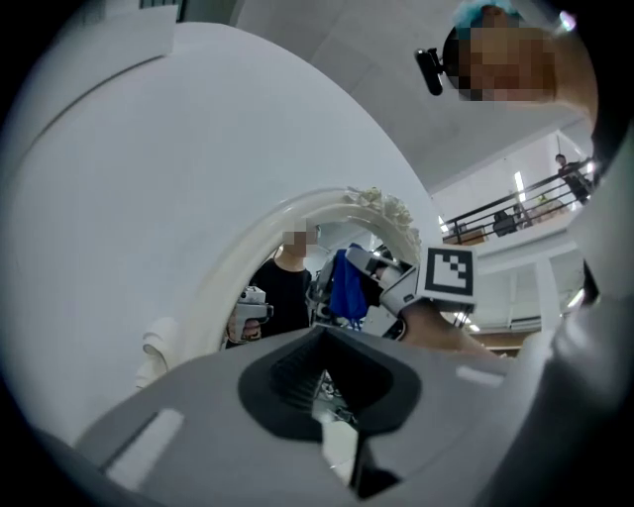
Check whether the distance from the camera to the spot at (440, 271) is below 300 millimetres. Yes.
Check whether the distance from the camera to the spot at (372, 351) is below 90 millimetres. Yes.
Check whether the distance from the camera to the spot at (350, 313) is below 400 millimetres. Yes.
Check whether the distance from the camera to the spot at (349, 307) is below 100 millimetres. No.
